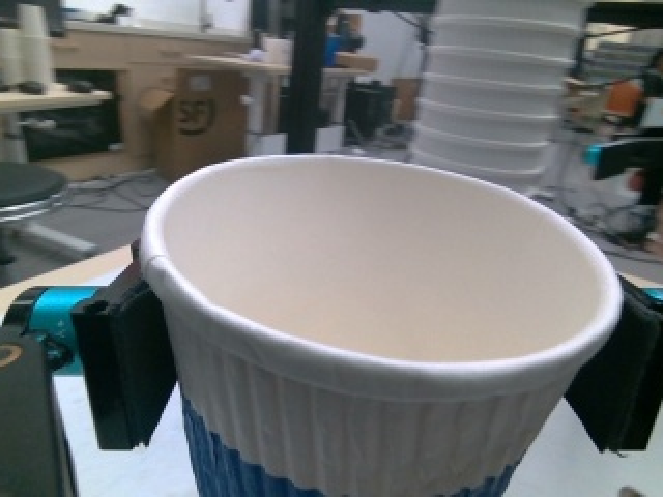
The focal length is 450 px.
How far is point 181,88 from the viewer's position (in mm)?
2449

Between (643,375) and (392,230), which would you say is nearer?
(643,375)

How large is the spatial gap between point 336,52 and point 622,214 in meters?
1.985

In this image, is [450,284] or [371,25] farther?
[371,25]

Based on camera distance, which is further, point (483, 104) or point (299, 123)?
point (299, 123)

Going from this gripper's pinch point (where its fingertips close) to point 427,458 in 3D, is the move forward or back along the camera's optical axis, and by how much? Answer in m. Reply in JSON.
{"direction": "back", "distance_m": 0.055}

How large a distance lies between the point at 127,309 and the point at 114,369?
0.010 m

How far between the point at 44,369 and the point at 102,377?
0.013 m

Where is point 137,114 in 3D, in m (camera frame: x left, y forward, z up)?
(1.173, 2.669, 0.808)

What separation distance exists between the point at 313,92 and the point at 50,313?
57.38 inches

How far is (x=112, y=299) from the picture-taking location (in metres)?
0.071

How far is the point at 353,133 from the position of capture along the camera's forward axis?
430.2cm

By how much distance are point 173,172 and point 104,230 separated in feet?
2.524

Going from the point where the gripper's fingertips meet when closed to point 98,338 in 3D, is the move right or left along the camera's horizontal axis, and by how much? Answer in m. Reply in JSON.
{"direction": "left", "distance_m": 0.042}

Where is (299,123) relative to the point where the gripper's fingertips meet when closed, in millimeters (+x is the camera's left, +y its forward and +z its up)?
(112, 1357, 418)

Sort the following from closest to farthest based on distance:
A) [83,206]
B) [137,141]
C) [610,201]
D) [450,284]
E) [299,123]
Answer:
1. [450,284]
2. [299,123]
3. [83,206]
4. [137,141]
5. [610,201]

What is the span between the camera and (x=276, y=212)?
98 millimetres

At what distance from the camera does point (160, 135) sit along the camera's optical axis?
2.672 m

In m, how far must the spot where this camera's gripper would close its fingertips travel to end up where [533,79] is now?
0.184

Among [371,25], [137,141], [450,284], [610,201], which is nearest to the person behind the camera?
[450,284]

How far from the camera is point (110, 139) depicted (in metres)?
2.635

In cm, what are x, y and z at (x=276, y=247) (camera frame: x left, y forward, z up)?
(1.2, 9.9, 0.0)

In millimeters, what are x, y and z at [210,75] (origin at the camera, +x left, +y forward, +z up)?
(688, 2516, 979)

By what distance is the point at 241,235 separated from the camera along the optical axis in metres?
0.094

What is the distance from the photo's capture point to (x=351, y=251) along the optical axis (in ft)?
0.335

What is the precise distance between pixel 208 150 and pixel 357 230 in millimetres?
2743

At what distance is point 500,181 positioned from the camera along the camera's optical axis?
0.253m
